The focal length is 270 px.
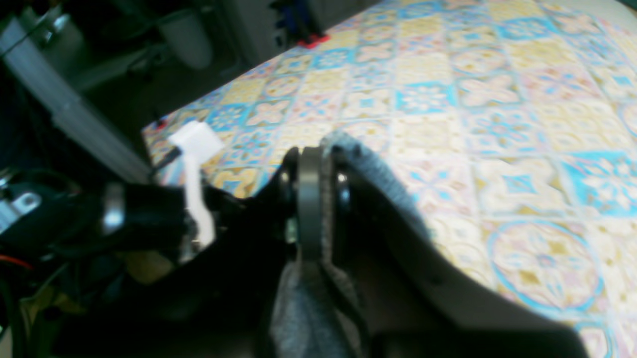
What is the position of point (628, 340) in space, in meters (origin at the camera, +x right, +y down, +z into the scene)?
(0.225, 0.118, 0.192)

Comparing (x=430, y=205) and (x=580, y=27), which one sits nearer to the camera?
(x=430, y=205)

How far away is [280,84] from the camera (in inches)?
21.48

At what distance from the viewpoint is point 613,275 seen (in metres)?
0.220

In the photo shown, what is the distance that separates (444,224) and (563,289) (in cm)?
10.4

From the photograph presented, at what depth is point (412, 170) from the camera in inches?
13.26

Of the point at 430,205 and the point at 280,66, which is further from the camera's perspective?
the point at 280,66

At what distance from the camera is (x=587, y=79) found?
0.363 meters

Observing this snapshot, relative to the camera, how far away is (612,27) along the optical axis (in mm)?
420

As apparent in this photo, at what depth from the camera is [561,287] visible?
22.4 centimetres

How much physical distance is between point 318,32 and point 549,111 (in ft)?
1.618

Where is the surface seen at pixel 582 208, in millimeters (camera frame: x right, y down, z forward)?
(255, 28, 260)

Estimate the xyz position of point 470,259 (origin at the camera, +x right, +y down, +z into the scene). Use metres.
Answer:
(0.142, 0.075, 0.254)

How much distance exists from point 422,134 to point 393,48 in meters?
0.251

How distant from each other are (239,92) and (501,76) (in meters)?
0.463

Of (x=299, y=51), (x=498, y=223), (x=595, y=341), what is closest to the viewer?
(x=595, y=341)

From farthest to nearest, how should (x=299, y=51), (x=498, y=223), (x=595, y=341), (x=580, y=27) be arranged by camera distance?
(x=299, y=51)
(x=580, y=27)
(x=498, y=223)
(x=595, y=341)

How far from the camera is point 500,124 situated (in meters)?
0.350

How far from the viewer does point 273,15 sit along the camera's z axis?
58.9 cm

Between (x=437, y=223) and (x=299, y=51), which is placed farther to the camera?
(x=299, y=51)

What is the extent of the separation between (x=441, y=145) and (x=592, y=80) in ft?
0.751

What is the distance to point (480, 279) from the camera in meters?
0.241

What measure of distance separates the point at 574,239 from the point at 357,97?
0.333 metres
